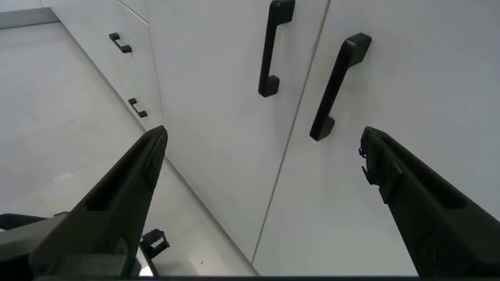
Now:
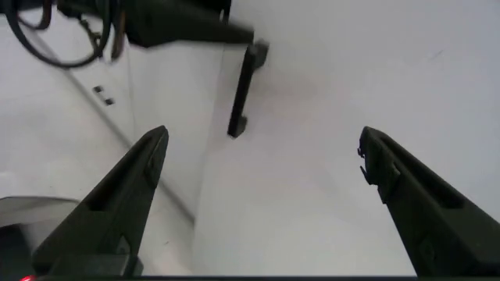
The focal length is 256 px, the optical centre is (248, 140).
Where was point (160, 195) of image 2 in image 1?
[195, 208]
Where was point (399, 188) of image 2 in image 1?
on the gripper
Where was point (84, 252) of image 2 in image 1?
on the gripper
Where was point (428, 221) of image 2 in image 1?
on the gripper
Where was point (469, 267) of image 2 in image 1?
on the gripper
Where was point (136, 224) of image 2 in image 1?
on the gripper
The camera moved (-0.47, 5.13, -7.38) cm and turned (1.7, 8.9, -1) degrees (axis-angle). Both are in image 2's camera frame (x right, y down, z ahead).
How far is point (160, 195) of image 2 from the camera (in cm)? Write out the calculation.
Same point in image 1: (195, 208)
Lens distortion: small
With the camera's turn undone = (195, 208) rotated by (-1.7, -8.9, 1) degrees = (150, 218)
Parallax in y = 218 - 195 = 23 px
Pixels from centre = 218 - 140 = 78 px
Depth = (focal length × move down - pixels from centre × move ahead) / parallax = (256 × 5.13 - 78 × (-7.38)) / 23 = (1313.28 - (-575.64)) / 23 = 1888.92 / 23 = 82.1 cm
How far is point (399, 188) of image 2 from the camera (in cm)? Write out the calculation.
Same point in image 1: it moves with the camera, so can't triangulate
Depth ≈ 9.1 cm
